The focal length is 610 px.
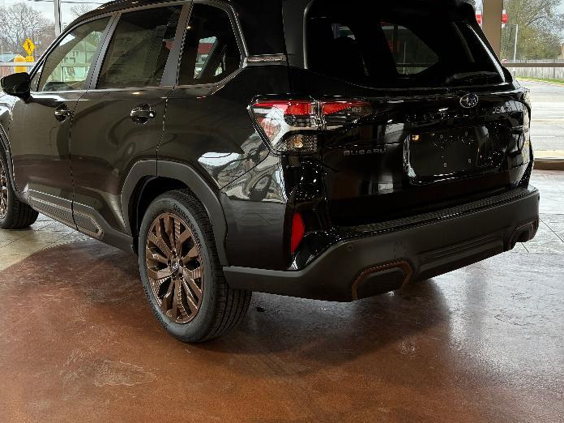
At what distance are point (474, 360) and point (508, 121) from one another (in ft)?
3.74

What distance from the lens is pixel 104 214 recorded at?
3.45 m

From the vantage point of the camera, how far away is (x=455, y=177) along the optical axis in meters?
2.69

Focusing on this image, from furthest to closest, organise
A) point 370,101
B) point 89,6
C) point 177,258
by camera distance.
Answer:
point 89,6 > point 177,258 > point 370,101

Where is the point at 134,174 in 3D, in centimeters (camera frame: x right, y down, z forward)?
(-73, -18, 305)

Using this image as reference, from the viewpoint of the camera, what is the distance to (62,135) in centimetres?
370

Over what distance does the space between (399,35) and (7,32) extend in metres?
9.74

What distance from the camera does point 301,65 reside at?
2.41 meters

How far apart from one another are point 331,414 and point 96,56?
93.4 inches

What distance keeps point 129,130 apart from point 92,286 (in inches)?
50.6

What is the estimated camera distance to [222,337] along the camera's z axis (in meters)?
3.15

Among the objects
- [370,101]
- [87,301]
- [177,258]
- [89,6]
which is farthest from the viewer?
[89,6]

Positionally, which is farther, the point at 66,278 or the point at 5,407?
the point at 66,278

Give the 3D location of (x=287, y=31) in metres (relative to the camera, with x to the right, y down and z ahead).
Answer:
(0.02, -0.73, 2.46)

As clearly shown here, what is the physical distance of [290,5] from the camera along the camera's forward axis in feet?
8.16

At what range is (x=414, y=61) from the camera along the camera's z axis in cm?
272

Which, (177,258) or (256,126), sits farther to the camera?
(177,258)

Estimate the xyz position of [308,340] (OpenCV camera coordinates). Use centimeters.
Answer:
(13, 65, 313)

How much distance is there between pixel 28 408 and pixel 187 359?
2.33ft

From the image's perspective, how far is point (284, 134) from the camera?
232 cm

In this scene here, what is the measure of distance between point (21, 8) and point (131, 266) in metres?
8.02

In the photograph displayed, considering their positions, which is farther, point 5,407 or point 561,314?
point 561,314

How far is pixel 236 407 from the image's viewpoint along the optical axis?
2530 mm
